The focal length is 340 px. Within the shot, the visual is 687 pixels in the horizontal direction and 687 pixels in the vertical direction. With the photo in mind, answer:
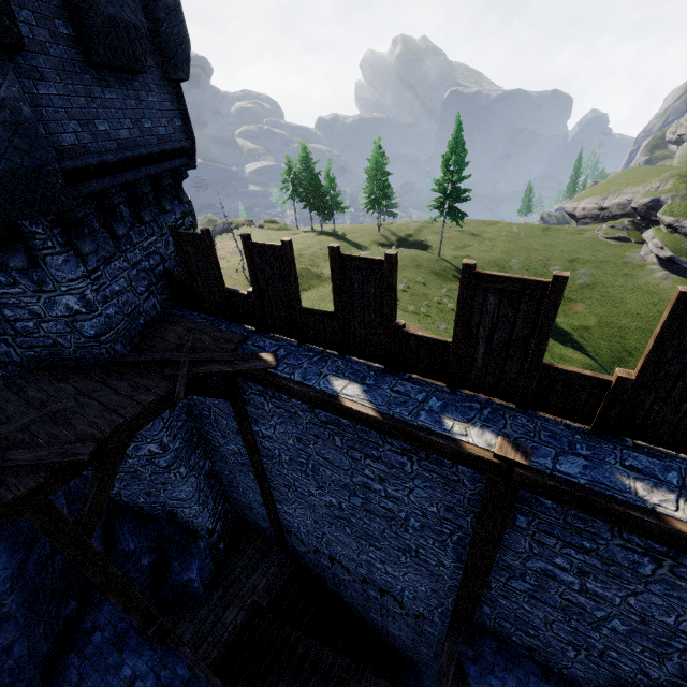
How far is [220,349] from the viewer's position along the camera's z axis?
6621 mm

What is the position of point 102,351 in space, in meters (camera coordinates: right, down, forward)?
(-4.44, 0.15, 6.33)

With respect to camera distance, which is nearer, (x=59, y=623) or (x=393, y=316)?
(x=393, y=316)

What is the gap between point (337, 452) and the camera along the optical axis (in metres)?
6.34

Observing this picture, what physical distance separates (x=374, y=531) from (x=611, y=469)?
470cm

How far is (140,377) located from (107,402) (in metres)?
0.65

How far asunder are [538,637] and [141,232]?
35.6 feet

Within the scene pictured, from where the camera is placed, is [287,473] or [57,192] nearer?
[57,192]

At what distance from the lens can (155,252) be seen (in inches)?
308

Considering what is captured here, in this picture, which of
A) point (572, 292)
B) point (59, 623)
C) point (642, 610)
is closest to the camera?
point (642, 610)

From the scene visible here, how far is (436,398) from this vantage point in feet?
17.2

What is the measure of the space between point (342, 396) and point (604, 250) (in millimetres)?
52850

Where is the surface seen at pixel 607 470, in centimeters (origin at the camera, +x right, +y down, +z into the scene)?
(310, 150, 405)

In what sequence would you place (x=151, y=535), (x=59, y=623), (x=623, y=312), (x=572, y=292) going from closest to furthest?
(x=59, y=623)
(x=151, y=535)
(x=623, y=312)
(x=572, y=292)

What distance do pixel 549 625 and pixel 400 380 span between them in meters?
4.70

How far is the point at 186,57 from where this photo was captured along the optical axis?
307 inches

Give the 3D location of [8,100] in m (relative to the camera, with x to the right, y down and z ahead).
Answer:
(-4.03, -2.92, 4.12)

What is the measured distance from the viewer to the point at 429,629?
822 cm

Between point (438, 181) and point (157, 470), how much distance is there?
134 ft

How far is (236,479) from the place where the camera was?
9930mm

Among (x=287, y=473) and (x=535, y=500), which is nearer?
(x=535, y=500)

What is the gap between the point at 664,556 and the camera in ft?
12.7

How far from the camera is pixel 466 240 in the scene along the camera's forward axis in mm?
52406
